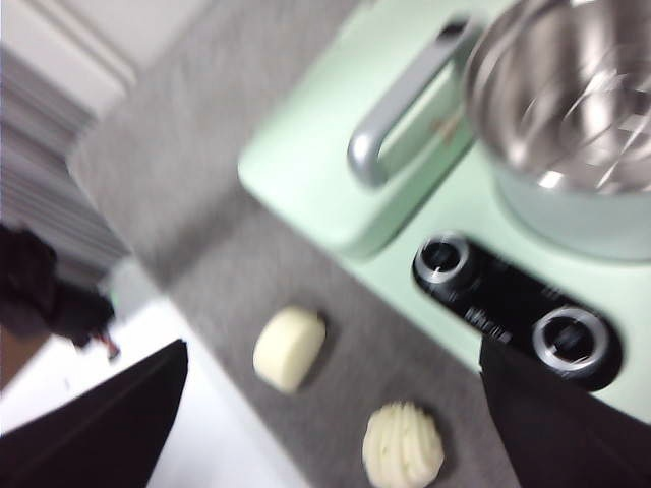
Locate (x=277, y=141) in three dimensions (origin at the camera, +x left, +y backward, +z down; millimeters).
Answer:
(49, -393, -87)

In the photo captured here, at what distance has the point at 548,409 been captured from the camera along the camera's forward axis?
89mm

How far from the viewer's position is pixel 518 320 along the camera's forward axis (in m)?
0.269

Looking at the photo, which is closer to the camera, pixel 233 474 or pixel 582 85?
pixel 582 85

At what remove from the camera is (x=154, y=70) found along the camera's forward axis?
0.755 m

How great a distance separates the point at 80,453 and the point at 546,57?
0.946 feet

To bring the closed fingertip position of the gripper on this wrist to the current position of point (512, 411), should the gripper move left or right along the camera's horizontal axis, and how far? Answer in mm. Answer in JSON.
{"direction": "right", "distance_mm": 39}

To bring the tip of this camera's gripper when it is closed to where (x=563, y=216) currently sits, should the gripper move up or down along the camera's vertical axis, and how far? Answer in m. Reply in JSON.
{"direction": "up", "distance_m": 0.043}

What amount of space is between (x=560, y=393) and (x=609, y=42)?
0.834 feet

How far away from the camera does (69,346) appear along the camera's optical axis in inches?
21.58

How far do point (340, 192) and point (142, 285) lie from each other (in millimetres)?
309

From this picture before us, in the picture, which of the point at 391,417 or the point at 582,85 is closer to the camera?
the point at 582,85

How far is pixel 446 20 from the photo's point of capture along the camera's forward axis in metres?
0.363

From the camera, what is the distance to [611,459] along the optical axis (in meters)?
0.072

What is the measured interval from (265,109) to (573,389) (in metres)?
0.531

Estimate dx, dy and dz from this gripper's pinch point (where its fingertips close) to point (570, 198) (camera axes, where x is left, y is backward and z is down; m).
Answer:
(-0.111, -0.096, -0.051)

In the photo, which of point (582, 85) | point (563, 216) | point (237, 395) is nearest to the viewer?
point (563, 216)

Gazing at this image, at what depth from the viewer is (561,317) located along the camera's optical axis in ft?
0.801

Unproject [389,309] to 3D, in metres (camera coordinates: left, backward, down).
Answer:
(-0.045, -0.375, 0.055)

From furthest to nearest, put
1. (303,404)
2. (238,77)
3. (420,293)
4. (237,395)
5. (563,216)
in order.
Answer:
1. (238,77)
2. (237,395)
3. (303,404)
4. (420,293)
5. (563,216)

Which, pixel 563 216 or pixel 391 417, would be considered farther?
pixel 391 417

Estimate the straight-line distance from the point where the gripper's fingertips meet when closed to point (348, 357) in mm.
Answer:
259

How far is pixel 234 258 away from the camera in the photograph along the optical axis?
48.0cm

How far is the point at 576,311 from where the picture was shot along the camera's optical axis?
0.243 metres

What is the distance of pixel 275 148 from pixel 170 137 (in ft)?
1.022

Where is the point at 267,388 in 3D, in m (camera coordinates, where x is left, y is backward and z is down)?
(0.057, -0.395, 0.126)

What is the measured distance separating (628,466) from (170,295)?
0.485 m
